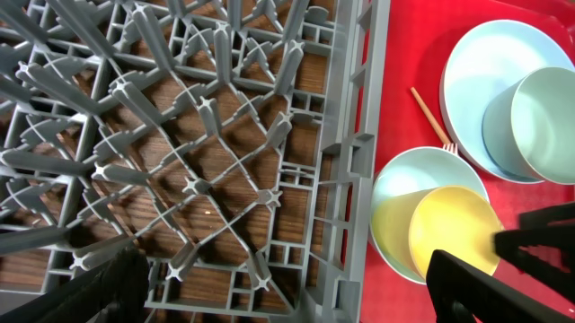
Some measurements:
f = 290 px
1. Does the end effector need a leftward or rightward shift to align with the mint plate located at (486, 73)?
right
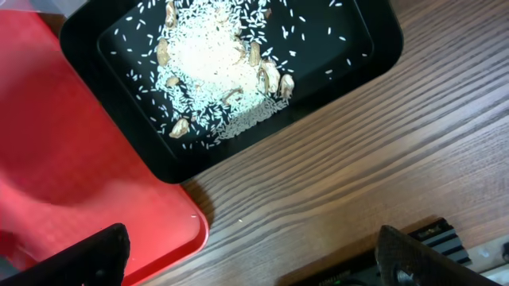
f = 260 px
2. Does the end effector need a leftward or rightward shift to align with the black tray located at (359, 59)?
right
